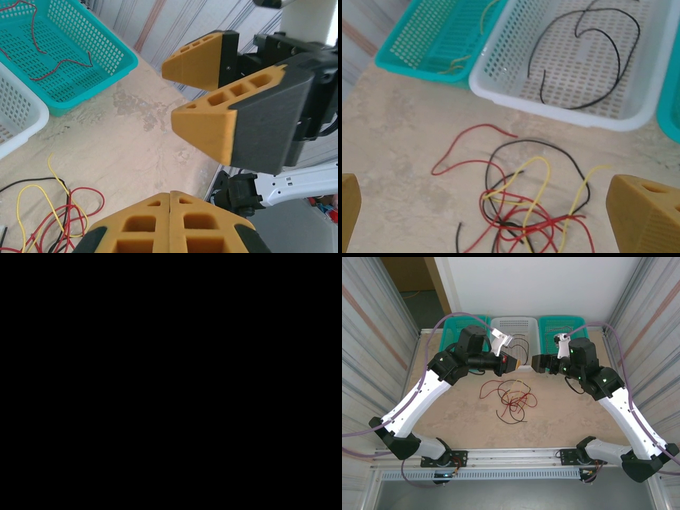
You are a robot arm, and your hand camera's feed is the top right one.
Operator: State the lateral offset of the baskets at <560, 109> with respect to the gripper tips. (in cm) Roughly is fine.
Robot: Right 10 centimeters.
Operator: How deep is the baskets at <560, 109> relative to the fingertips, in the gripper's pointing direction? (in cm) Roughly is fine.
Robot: ~24 centimeters.
